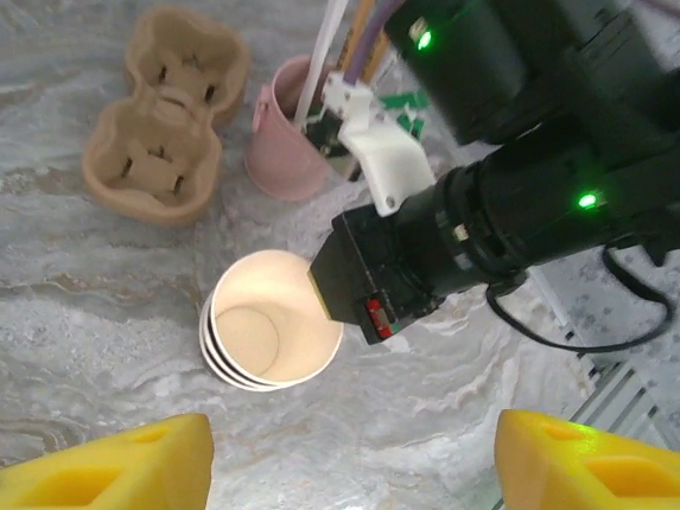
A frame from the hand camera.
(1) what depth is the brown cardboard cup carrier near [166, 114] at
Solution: 41.5 centimetres, roughly.
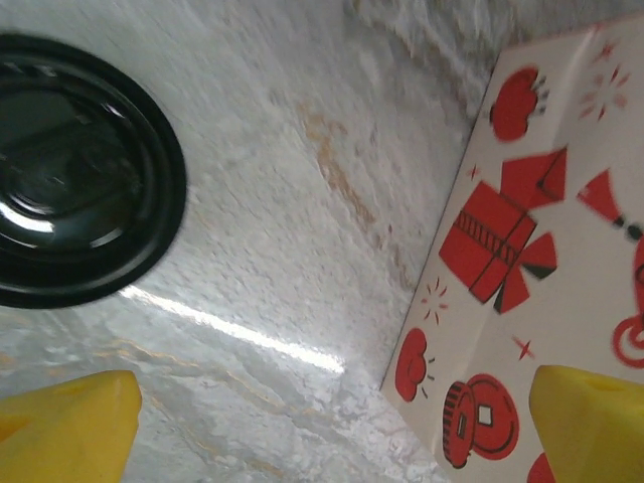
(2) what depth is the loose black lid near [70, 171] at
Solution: 14.5 centimetres, roughly.
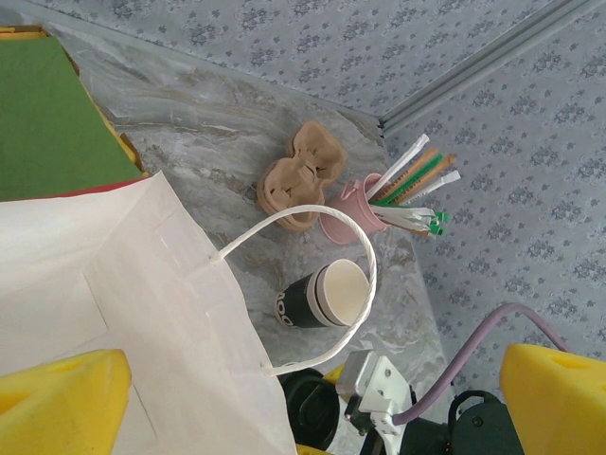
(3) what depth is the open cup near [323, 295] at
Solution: 45.8 centimetres, roughly.
